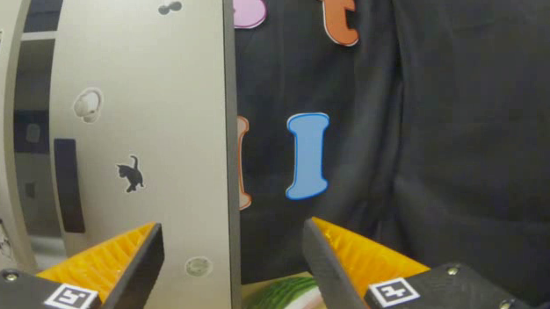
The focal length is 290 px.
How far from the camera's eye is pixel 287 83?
817 mm

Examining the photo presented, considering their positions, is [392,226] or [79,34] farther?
[392,226]

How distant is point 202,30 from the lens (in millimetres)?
373

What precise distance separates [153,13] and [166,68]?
0.332ft

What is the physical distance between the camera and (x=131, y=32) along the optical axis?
32.9 cm

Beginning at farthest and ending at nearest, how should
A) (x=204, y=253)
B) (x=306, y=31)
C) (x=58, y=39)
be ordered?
1. (x=306, y=31)
2. (x=204, y=253)
3. (x=58, y=39)

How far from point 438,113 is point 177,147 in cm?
82.5

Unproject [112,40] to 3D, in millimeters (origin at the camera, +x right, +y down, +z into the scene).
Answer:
(-230, -178, 320)

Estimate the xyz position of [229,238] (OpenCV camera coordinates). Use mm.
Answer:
(-66, 152, 425)

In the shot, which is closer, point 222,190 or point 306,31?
point 222,190

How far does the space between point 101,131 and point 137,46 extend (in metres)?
0.147

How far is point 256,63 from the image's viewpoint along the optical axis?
2.531ft

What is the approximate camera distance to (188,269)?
1.330 feet

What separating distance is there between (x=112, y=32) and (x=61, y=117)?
15.8cm

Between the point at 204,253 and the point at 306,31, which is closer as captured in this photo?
the point at 204,253

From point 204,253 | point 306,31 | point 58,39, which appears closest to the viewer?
point 58,39

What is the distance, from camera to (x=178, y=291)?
0.404 meters

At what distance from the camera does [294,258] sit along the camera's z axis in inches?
37.28

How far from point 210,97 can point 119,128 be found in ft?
0.466

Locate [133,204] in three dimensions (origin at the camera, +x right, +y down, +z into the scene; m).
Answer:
(-0.196, 0.088, 0.361)

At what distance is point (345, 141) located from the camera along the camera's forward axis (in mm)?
922

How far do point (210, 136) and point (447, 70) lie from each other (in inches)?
31.89

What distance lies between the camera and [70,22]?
0.940 feet
